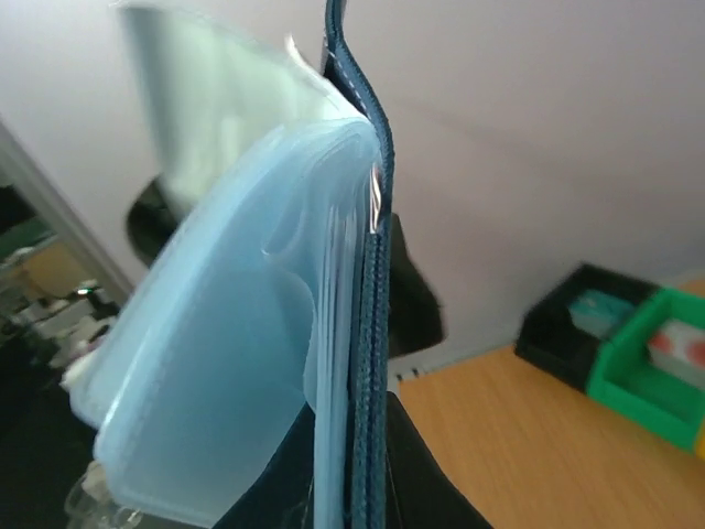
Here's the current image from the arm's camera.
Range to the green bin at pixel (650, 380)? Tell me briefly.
Close to 0.563 m.

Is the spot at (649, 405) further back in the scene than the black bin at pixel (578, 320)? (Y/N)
N

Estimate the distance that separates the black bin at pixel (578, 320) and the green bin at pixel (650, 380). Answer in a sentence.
It's about 0.131 m.

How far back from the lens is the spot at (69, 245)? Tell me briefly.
0.627 m from the camera.

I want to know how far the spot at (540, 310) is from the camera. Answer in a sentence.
The depth is 0.646 m.

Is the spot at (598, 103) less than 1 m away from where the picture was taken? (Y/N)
Y

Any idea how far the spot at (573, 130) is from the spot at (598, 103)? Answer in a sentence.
The distance is about 0.046 m.

